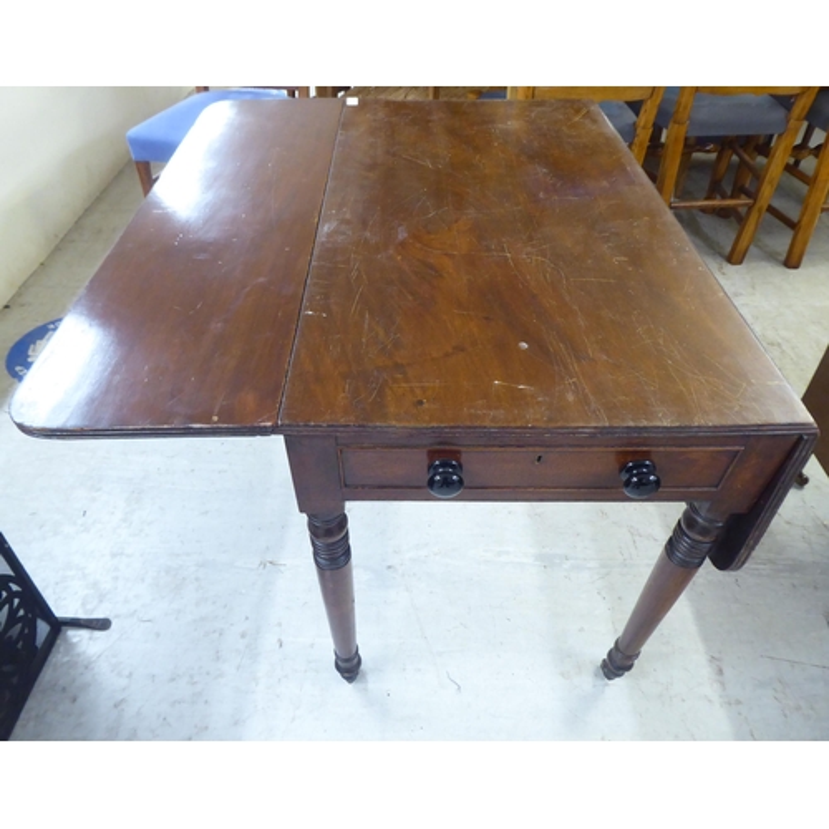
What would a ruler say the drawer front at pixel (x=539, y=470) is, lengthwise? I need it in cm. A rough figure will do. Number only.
45
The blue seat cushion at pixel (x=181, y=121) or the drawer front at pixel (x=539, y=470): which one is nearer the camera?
drawer front
